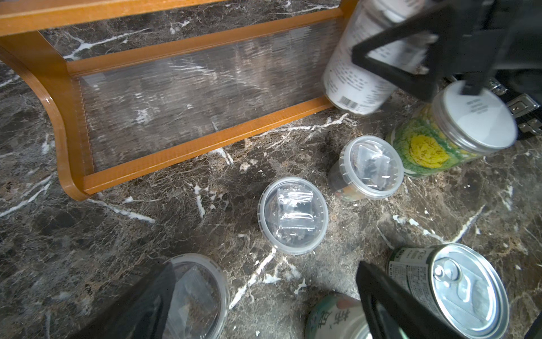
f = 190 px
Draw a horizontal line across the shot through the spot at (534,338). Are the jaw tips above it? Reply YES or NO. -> YES
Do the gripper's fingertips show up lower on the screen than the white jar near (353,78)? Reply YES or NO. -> YES
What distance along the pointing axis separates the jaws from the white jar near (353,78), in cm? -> 16.5 cm
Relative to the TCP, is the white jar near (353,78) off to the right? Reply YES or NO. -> YES
